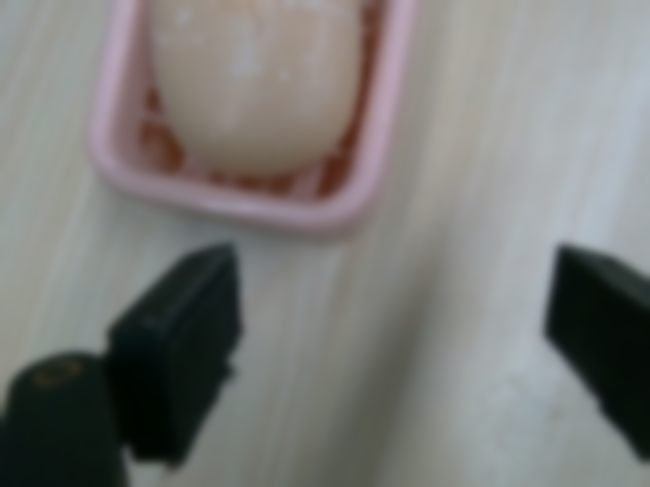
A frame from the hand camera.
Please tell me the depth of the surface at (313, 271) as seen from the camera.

0.150 metres

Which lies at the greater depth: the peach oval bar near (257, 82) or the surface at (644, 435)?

the peach oval bar near (257, 82)

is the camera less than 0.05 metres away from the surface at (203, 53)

no

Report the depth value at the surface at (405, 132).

0.148 metres

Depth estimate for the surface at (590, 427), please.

0.137 metres

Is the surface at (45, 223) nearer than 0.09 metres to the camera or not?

no

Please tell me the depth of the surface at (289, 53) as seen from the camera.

0.109 metres

